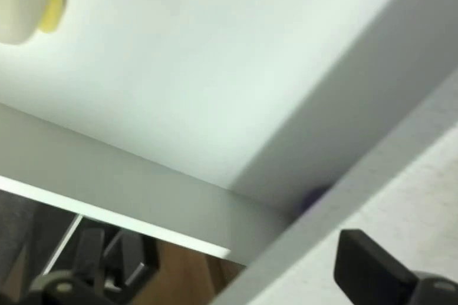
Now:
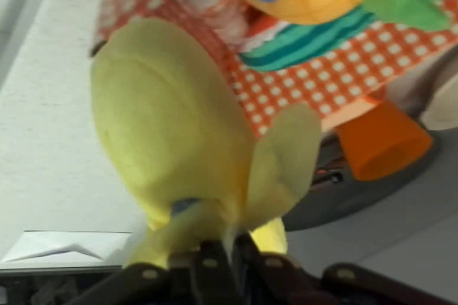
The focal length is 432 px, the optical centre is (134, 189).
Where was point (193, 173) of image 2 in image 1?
out of view
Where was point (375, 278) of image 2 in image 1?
on the gripper
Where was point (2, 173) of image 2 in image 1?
out of view
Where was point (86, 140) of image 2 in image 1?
out of view
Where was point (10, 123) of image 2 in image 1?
[273, 303]
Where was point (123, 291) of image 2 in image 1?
on the gripper
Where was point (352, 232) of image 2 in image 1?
out of view
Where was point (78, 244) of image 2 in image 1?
out of view
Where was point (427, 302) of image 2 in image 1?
on the gripper
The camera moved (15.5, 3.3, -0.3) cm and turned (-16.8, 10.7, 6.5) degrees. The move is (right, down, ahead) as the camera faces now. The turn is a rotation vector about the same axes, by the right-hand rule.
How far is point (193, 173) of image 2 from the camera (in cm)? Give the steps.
Match in image 1: out of view, so can't triangulate
Depth ~ 15.5 cm
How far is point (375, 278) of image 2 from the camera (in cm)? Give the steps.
Match in image 1: it moves with the camera, so can't triangulate
Depth ~ 11.8 cm
